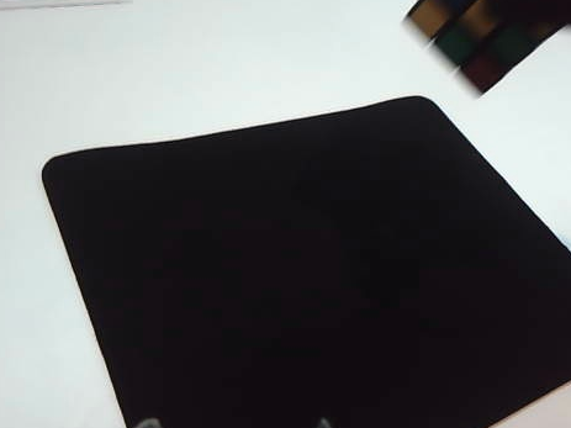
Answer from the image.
<question>How far off is the point at <193, 382> from whoever took this picture?
(1) 143.9 centimeters (2) 32.3 centimeters (3) 68.2 centimeters</question>
<answer>(2)</answer>
<question>What is the distance between the camera and the point at <447, 141>?
(1) 22.7 centimeters (2) 52.4 centimeters (3) 34.5 centimeters (4) 14.9 centimeters</question>
<answer>(2)</answer>
<question>Need depth of the point at <323, 26> from the camera.
(1) 110.3 centimeters (2) 61.0 centimeters (3) 199.5 centimeters (4) 33.7 centimeters</question>
<answer>(2)</answer>
